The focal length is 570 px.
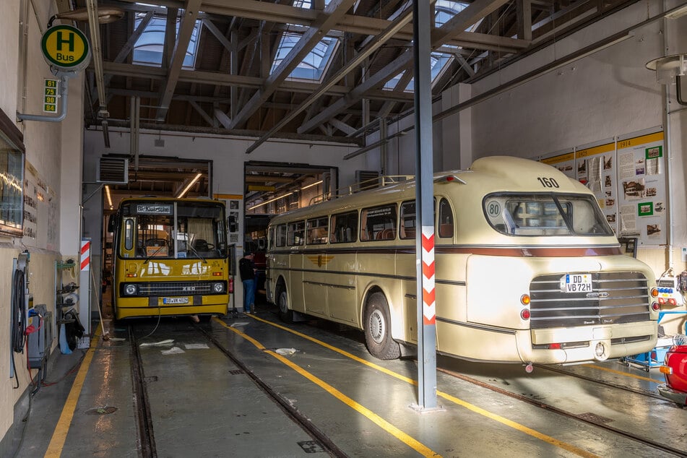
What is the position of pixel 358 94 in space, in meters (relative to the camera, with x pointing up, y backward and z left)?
(3.47, -14.65, -0.39)

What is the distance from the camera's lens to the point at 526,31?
11.9 m

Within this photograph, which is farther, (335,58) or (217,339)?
(335,58)

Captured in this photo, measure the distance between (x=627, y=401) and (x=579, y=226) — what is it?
7.07 ft

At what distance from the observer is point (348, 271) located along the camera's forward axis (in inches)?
388

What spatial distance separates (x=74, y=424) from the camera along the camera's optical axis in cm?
564

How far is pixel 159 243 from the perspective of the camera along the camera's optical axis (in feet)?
38.9

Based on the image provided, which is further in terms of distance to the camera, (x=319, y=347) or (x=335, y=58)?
(x=335, y=58)

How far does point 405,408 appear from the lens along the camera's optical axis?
241 inches

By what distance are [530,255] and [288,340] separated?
554cm

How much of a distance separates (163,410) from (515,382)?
4310 millimetres

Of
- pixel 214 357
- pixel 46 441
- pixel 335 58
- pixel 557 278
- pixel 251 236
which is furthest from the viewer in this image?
pixel 251 236

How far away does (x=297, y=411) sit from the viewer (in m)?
5.94

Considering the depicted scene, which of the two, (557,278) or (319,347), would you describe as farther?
(319,347)

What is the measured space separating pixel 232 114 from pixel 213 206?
4934 millimetres

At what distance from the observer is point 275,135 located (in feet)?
57.7

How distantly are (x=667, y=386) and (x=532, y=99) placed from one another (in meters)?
7.32

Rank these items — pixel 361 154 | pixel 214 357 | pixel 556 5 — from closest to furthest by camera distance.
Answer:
pixel 214 357
pixel 556 5
pixel 361 154

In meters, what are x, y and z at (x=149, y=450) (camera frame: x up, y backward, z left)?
(-1.89, -4.86, 1.65)

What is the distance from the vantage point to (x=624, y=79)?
376 inches

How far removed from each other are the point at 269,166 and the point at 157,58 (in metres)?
4.65

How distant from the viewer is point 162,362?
8.64 meters

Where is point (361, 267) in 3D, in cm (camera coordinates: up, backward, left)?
(-64, -939, -30)
